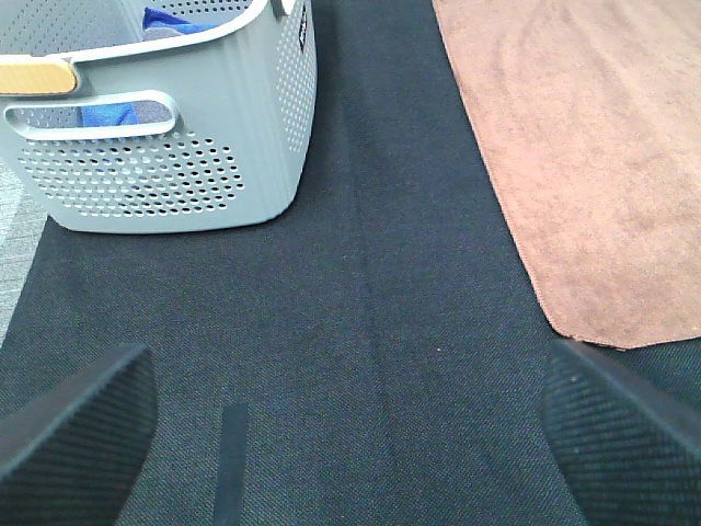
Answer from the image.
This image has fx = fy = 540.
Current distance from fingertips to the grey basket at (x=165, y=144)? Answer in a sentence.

The gap between the jaw tips and the grey basket at (x=165, y=144) is about 323mm.

